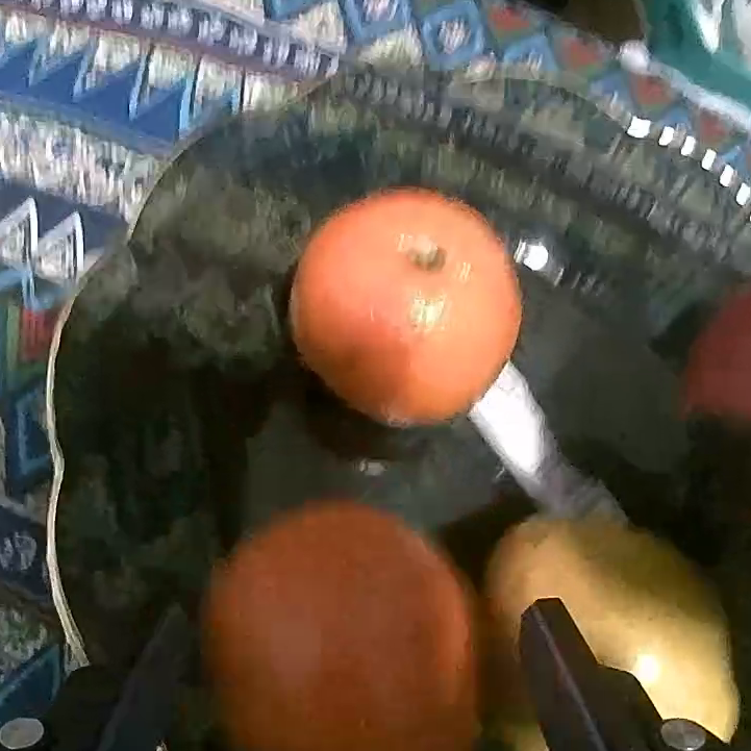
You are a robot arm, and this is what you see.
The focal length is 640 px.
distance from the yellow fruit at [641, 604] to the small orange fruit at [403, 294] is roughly 92 mm
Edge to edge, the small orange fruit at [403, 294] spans 59 mm.
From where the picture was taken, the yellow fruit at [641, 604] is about 133 mm away.
